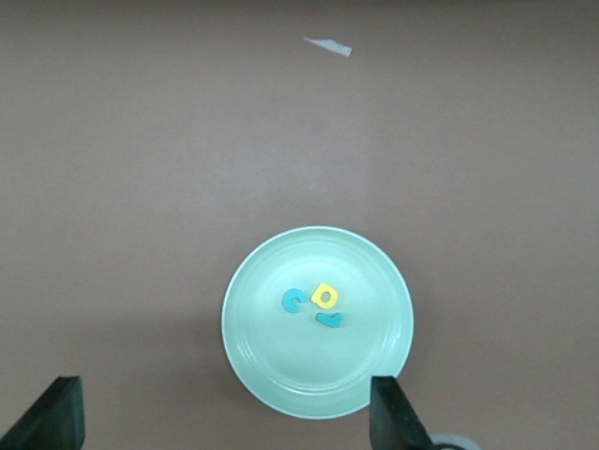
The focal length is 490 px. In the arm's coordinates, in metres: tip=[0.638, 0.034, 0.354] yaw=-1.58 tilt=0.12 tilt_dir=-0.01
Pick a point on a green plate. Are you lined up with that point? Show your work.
Green plate: at (307, 357)
Spot straight below the gripper: (250, 272)
Error right in the picture ≈ 0.058 m
Error up in the picture ≈ -0.093 m
Picture right, in the arm's axes = (cos(yaw), sin(yaw)) = (cos(-1.58), sin(-1.58)) = (-0.009, -1.000)
Picture up, in the arm's axes = (-sin(yaw), cos(yaw)) = (1.000, -0.009)
Move = error right × picture right + error up × picture up = 0.058 × (-0.009, -1.000) + (-0.093) × (1.000, -0.009) = (-0.094, -0.057) m
Target = tip + move = (0.638, 0.034) + (-0.094, -0.057) = (0.544, -0.023) m
Distance to move = √((-0.094)² + (-0.057)²) = 0.110 m
Lined up (within 0.02 m)? 0.110 ≥ 0.02, so no
